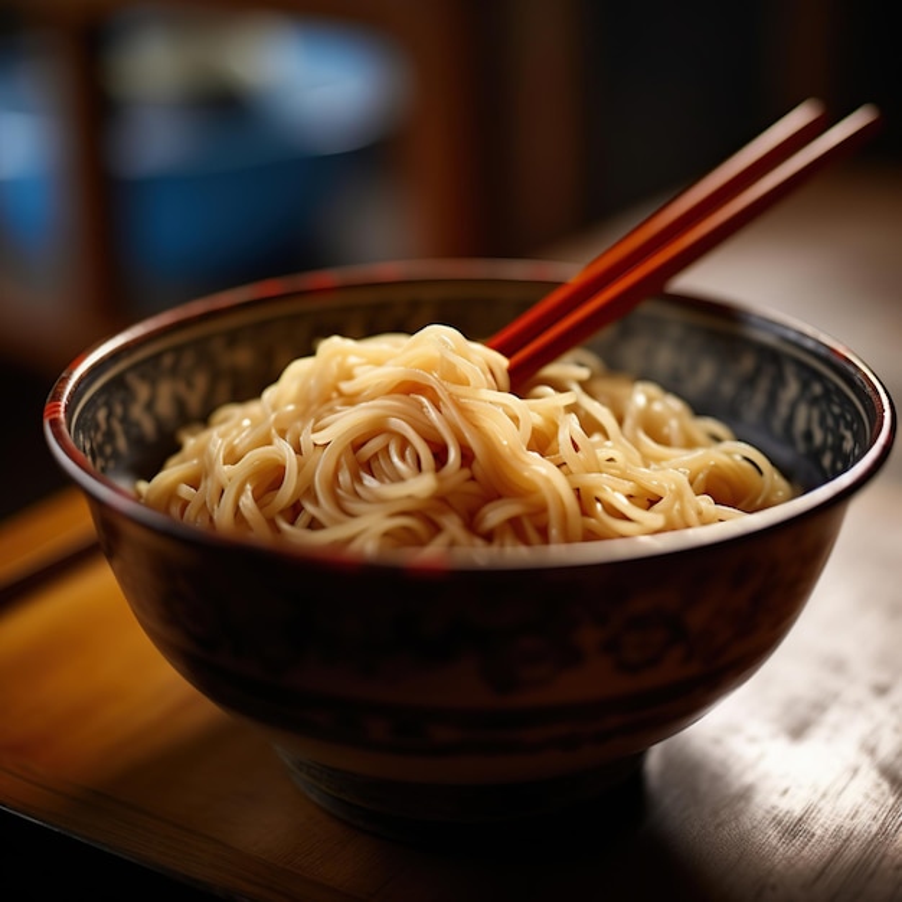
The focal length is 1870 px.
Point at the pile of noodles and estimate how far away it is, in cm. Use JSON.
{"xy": [456, 453], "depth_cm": 41.0}
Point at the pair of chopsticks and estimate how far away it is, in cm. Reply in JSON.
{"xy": [680, 235], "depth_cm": 46.8}
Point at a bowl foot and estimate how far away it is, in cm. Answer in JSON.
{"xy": [476, 803], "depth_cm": 39.0}
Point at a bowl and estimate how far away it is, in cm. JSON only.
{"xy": [466, 628], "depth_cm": 34.4}
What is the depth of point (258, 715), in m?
0.372
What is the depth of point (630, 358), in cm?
51.1
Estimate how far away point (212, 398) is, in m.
0.492
